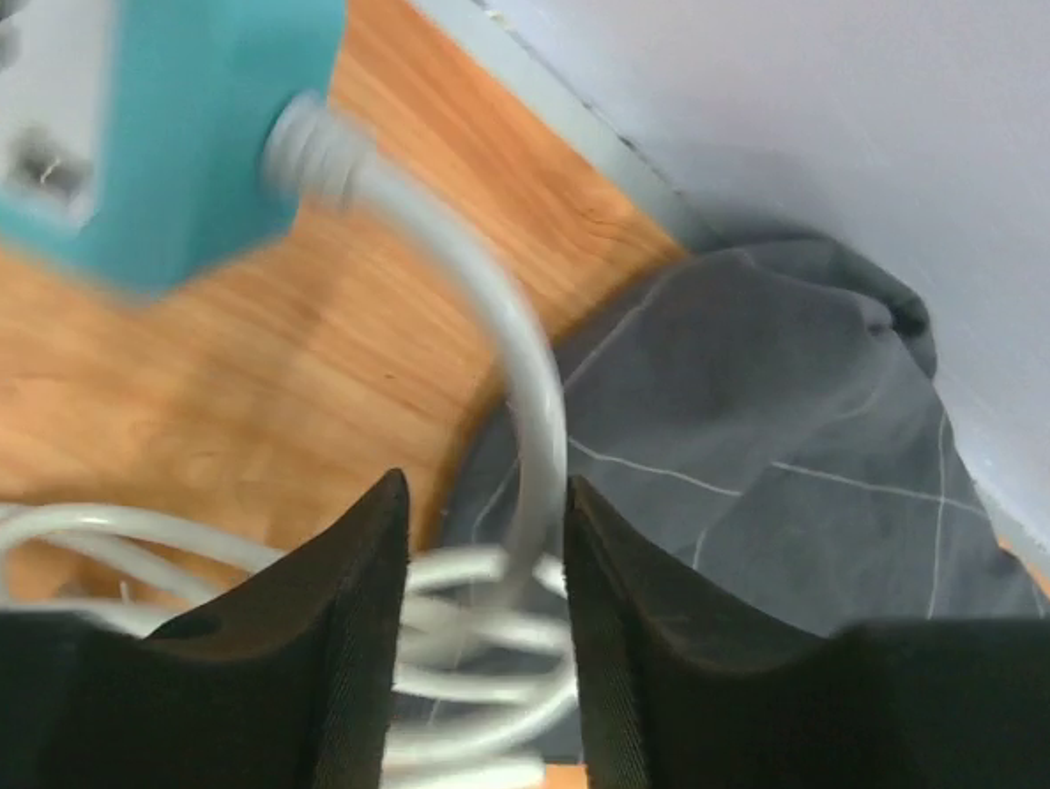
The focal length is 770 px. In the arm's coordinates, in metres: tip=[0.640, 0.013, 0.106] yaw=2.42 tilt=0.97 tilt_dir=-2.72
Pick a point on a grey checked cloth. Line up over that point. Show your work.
Grey checked cloth: at (769, 432)
Spot straight below the gripper: (342, 443)
Gap right in the image ≈ 0.118 m
Gap up in the image ≈ 0.004 m
Image right, in the arm's axes = (cos(yaw), sin(yaw)) = (cos(2.42), sin(2.42)) = (-0.751, 0.661)
Image up, in the arm's axes = (-sin(yaw), cos(yaw)) = (-0.661, -0.751)
Move = gap right × image right + gap up × image up = 0.118 × (-0.751, 0.661) + 0.004 × (-0.661, -0.751) = (-0.091, 0.075) m
Target = tip + move = (0.640, 0.013) + (-0.091, 0.075) = (0.549, 0.088) m
Distance to move = √((-0.091)² + 0.075²) = 0.118 m
Already lined up (within 0.02 m)? 0.118 ≥ 0.02, so no
